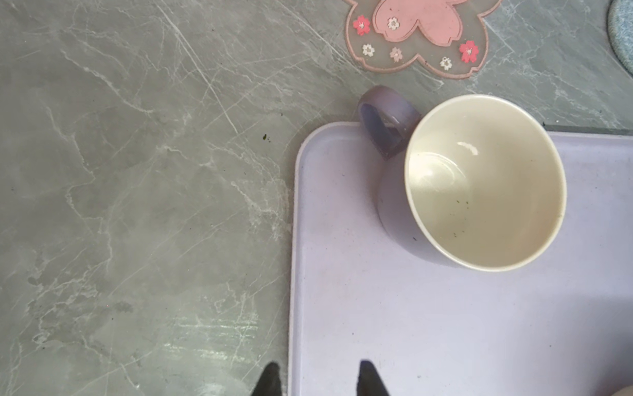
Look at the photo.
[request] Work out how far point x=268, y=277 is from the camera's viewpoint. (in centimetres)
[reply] 25.3 cm
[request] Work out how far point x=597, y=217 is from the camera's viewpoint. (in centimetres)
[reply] 27.0 cm
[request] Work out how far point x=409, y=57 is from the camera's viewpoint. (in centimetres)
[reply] 28.0 cm
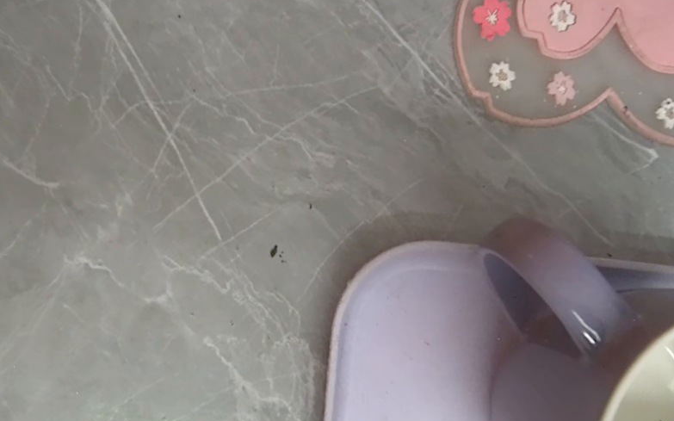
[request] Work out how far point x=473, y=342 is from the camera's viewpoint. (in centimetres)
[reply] 21.9 cm
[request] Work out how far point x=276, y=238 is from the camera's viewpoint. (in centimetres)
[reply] 22.2 cm
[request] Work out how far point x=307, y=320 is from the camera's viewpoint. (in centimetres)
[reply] 22.0 cm
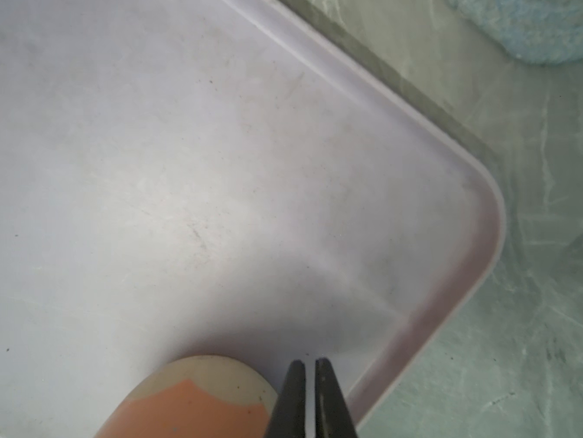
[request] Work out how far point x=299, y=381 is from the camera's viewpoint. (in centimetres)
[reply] 8.4 cm
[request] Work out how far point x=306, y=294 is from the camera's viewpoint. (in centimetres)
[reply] 14.5 cm
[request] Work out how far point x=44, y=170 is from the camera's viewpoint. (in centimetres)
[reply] 14.2 cm
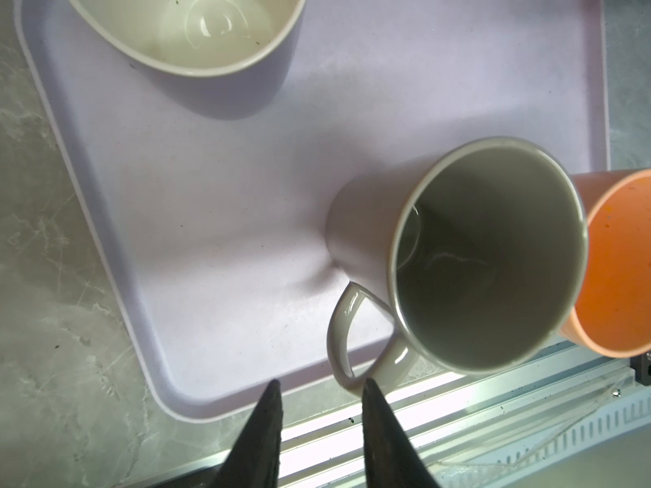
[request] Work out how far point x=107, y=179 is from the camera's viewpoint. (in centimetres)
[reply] 16.8 cm
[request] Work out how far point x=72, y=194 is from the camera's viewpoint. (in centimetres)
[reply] 16.8 cm
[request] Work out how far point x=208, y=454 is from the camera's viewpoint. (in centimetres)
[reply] 21.0 cm
